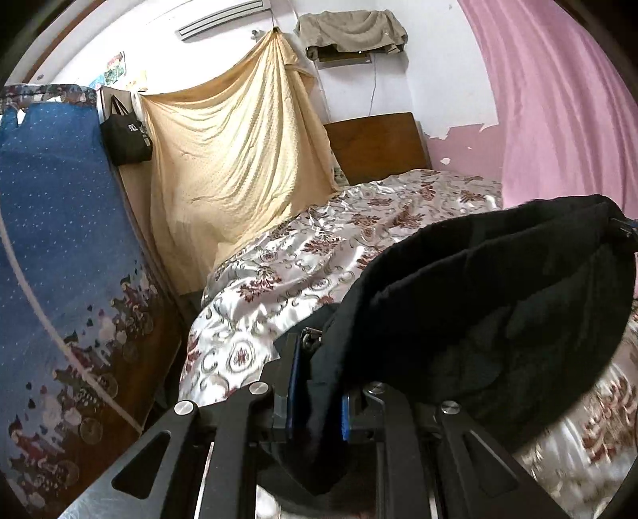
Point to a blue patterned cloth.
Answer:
[52,260]

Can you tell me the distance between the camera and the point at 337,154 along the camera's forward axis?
153.5 cm

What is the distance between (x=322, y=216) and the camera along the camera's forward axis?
1209 mm

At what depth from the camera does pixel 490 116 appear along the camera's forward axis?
0.81 m

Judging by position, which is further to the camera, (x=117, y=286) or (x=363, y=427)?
(x=117, y=286)

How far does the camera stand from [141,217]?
3.481 ft

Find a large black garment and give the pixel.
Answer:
(499, 319)

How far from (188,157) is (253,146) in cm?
40.0

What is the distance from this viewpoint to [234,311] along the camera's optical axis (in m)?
0.57

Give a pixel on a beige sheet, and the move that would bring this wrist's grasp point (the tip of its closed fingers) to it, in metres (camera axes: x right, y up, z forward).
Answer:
(239, 168), offset (-0.416, 0.640, 1.074)

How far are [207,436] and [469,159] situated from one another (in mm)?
1665

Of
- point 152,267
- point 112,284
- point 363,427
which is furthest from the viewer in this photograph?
point 152,267

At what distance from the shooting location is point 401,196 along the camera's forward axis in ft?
4.02

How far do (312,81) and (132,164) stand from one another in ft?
4.29

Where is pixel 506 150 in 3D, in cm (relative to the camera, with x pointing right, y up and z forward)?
(76.7, 51.4, 66.0)

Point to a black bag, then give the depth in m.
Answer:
(126,138), 0.795 m

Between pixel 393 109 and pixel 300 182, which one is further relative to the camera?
pixel 393 109

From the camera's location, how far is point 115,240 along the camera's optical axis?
29.75 inches

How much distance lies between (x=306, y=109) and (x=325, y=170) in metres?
0.46

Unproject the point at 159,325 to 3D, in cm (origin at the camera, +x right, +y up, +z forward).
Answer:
(-70.7, -21.1, 93.3)

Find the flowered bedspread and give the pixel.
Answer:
[319, 256]

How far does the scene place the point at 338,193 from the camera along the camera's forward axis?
154.2 centimetres
